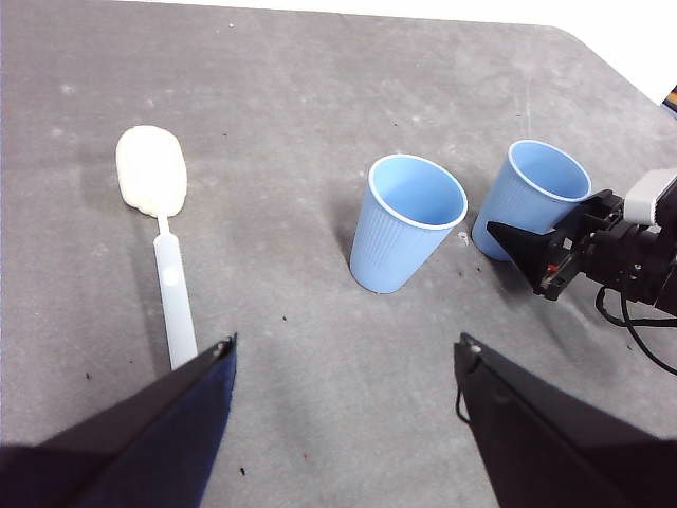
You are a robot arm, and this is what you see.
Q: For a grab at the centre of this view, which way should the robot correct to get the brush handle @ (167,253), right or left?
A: left
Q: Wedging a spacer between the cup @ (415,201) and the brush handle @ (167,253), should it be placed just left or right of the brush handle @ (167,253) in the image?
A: right
